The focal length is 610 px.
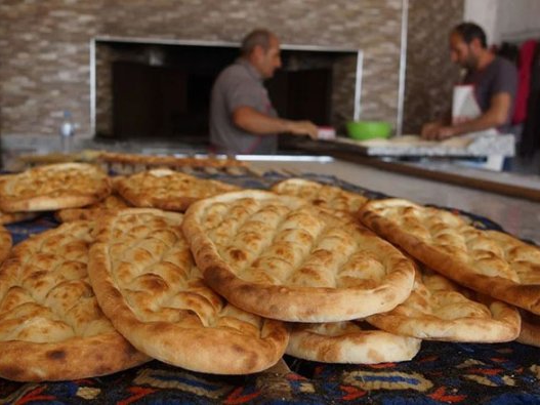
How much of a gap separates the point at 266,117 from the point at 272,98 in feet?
11.3

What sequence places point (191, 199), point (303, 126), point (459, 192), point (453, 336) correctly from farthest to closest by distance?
point (303, 126), point (459, 192), point (191, 199), point (453, 336)

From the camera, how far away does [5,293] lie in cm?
121

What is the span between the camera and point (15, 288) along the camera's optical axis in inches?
47.8

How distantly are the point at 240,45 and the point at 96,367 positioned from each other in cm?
795

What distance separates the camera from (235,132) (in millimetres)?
6217

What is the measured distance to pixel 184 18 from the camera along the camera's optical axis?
8333 millimetres

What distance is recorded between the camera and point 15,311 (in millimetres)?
1114

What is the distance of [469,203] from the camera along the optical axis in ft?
9.36

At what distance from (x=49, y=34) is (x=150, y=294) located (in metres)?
7.90

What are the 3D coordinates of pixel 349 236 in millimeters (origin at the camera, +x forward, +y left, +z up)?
(1441, -187, -79)

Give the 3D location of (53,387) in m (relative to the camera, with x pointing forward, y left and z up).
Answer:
(0.95, 0.34, -0.29)

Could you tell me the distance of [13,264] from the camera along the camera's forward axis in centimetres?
134

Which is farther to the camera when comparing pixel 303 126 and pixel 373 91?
pixel 373 91

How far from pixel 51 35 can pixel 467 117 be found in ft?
17.9

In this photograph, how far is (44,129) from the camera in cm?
832

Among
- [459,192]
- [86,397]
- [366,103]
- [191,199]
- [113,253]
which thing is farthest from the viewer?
[366,103]

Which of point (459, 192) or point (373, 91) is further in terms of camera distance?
point (373, 91)

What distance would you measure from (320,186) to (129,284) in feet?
4.65

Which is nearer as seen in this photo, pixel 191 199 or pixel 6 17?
pixel 191 199

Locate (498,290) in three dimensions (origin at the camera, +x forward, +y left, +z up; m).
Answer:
(1.22, -0.45, -0.17)

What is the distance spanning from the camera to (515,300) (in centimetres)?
120

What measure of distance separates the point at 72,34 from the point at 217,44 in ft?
6.47
